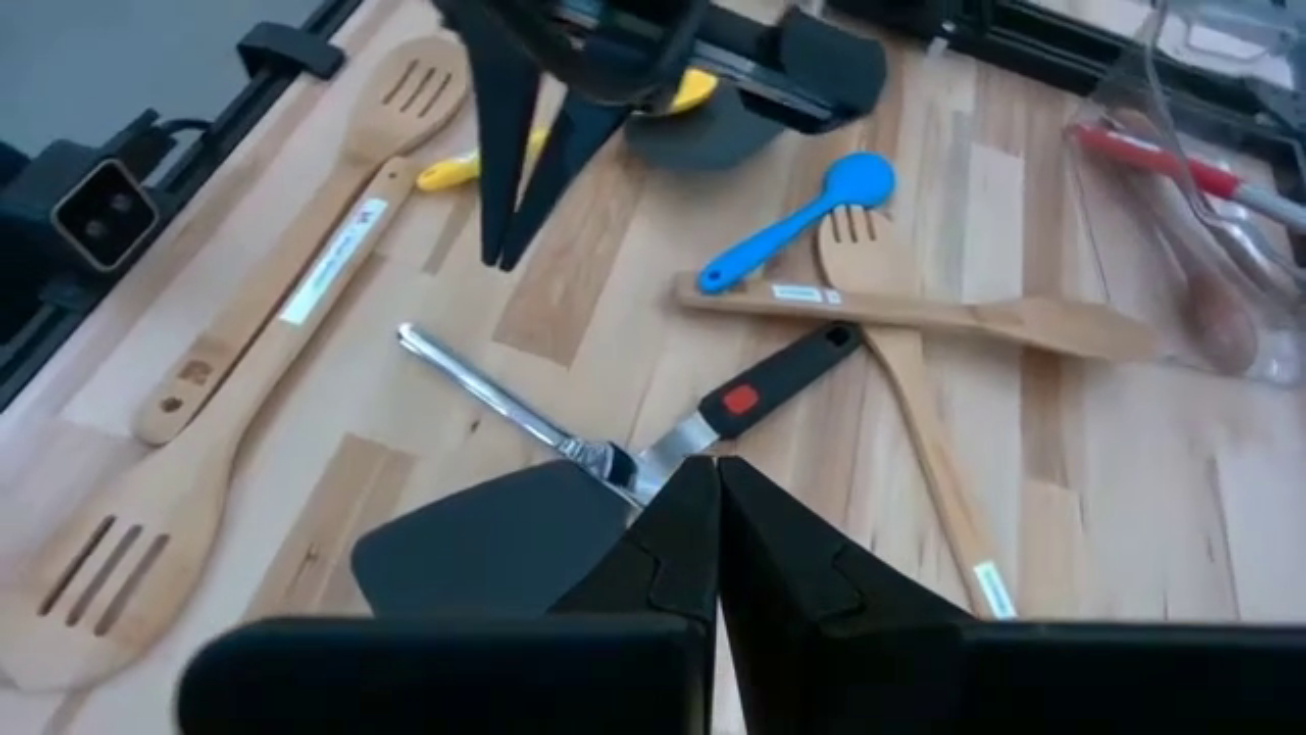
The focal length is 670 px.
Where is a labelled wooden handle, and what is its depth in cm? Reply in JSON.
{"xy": [196, 374], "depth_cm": 31.5}
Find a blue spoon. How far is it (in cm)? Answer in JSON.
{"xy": [860, 176], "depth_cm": 45.3}
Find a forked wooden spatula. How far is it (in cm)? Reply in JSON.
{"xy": [92, 603], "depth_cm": 26.6}
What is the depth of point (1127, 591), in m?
0.359
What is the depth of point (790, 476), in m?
0.354
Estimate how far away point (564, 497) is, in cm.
31.8
